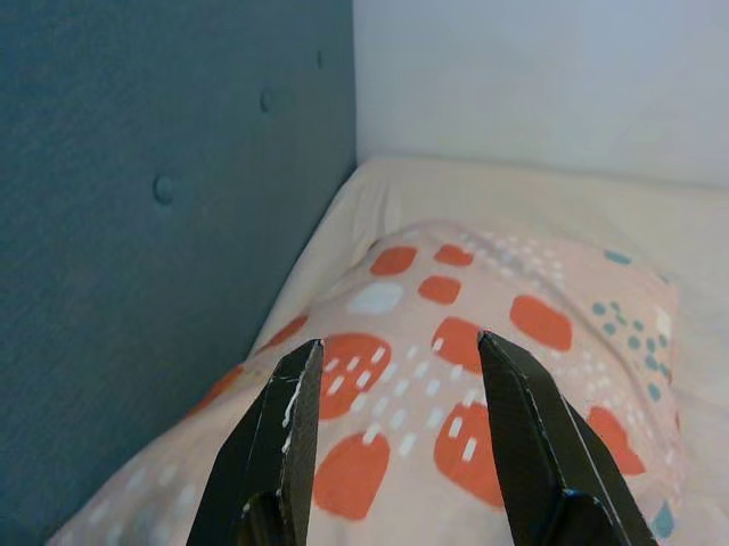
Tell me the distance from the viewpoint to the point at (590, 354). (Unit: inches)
16 inches.
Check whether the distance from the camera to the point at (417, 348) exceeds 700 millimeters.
No.
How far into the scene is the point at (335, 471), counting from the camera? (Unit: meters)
0.27 meters.
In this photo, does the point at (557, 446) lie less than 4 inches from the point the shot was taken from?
Yes.
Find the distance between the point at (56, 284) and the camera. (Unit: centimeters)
27 centimeters.
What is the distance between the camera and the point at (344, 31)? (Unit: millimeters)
791 millimeters.
